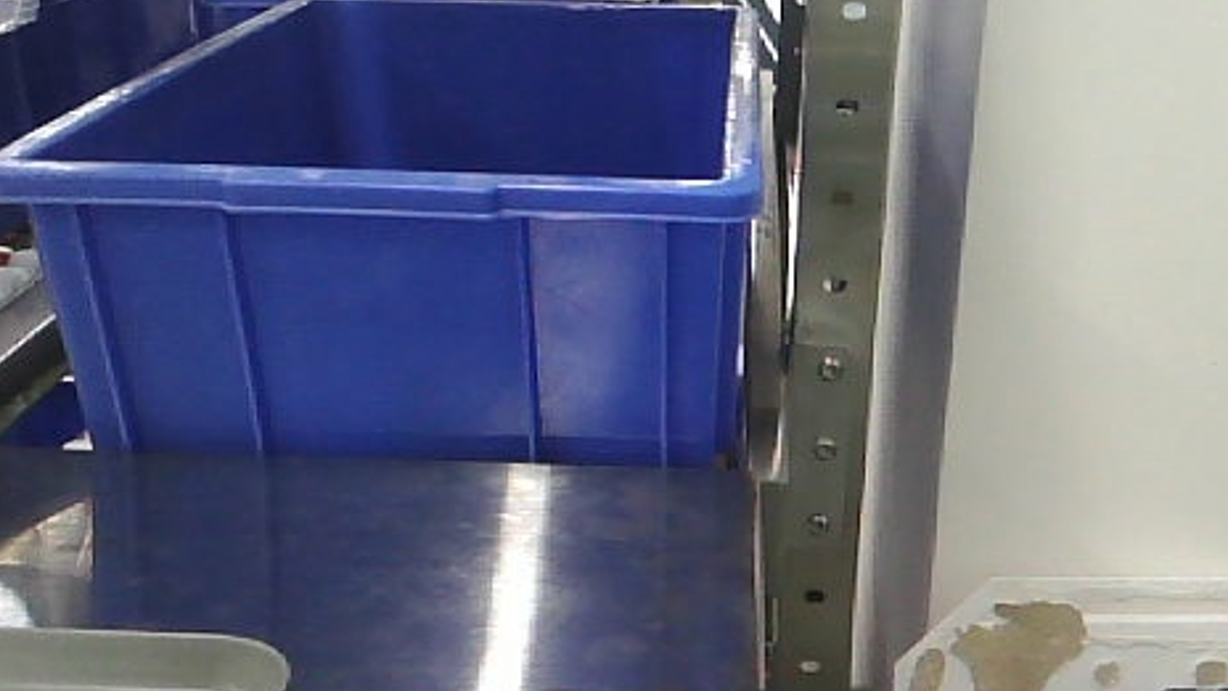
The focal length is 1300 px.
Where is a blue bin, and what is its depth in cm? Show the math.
Position in the image: (377, 226)
Endpoints: (36, 217), (748, 237)
Apparent size = sqrt((748 - 36)^2 + (237 - 217)^2) = 712 px
Real size ≈ 32.4 cm
Depth = focal length * real size / apparent size = 1300 * 32.4 / 712 = 59.2 cm
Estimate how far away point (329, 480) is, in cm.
60.4
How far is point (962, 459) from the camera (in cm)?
85.0
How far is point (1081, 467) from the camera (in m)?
0.849
